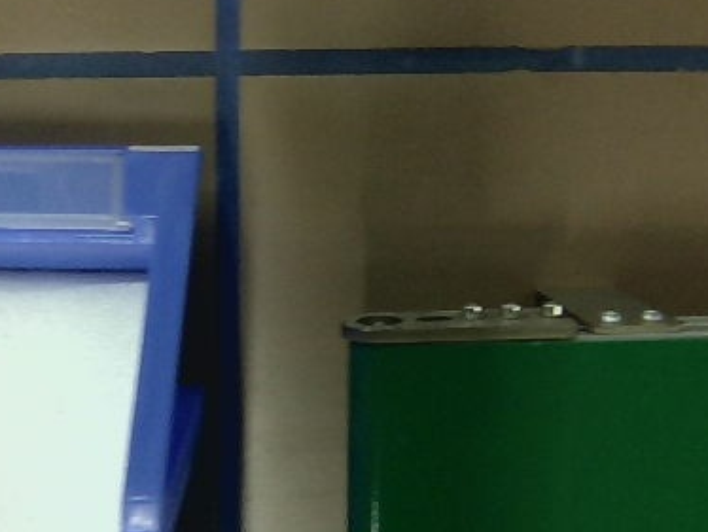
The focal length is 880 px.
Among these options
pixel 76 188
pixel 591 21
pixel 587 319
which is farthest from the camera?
pixel 591 21

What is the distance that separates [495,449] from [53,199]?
0.182m

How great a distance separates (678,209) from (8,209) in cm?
27.1

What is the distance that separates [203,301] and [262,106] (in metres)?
0.086

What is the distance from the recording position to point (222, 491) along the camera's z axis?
1.282 feet

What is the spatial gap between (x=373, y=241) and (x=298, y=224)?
0.033 m

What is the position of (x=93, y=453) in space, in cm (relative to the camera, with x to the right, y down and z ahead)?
(-10.7, 7.7, 35.1)

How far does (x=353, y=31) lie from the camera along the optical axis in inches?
14.17

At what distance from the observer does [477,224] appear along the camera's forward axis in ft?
1.242

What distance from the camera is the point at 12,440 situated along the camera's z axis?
34.7cm

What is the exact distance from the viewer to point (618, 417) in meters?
0.325

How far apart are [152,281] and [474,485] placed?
0.462 ft

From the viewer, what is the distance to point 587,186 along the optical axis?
380 millimetres

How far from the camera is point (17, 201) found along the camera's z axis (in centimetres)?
30.1

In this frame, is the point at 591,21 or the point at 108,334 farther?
the point at 591,21

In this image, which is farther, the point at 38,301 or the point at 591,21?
the point at 591,21

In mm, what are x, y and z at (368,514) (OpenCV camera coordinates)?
(5, 93, 326)

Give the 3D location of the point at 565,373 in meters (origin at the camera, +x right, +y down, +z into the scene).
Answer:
(0.075, 0.039, 0.320)

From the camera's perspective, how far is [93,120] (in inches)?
14.05

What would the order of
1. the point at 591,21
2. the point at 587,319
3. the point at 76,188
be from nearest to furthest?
the point at 76,188
the point at 587,319
the point at 591,21

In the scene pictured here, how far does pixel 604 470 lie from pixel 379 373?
0.303 feet

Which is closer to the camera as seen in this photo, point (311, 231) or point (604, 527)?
point (604, 527)

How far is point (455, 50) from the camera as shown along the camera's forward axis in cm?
36.4
